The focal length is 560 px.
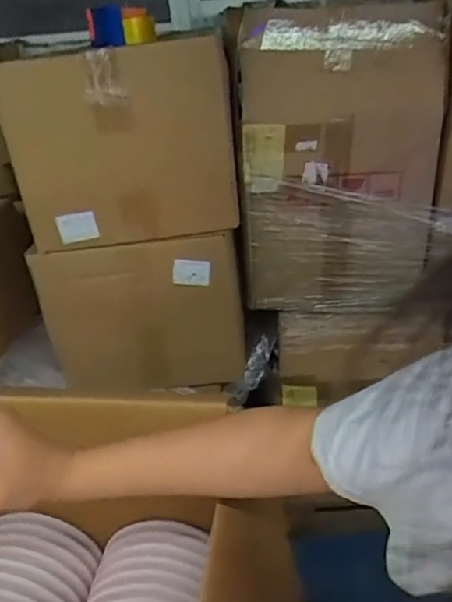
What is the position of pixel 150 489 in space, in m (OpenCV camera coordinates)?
(-0.068, 0.168, 0.492)

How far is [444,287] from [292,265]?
11.82 inches

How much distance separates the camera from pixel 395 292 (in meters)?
1.086

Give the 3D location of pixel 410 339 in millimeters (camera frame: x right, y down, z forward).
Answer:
(383, 79, 1146)

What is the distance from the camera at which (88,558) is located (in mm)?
784

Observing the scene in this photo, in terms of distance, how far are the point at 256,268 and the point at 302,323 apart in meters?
0.156

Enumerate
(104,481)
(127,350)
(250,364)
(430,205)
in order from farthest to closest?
(250,364) → (127,350) → (430,205) → (104,481)

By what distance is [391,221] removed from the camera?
1.012 metres

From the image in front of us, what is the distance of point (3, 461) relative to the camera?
450mm

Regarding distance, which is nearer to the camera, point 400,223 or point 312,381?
point 400,223

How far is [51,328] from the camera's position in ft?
3.543

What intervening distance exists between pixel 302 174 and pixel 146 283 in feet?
1.125

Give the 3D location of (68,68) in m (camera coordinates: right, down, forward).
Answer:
(-0.258, -0.381, 0.934)

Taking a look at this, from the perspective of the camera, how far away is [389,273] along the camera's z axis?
106.5 centimetres

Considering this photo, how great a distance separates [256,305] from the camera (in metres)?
1.151

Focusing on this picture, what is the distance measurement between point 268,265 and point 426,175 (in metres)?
0.331

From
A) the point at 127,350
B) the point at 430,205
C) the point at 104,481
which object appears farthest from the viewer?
the point at 127,350

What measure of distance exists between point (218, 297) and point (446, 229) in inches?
17.01

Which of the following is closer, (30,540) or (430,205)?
(30,540)

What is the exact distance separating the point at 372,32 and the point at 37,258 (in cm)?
69.4

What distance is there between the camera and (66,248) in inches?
40.09

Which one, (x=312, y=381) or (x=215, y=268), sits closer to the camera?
(x=215, y=268)

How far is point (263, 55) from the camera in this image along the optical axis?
0.949 meters
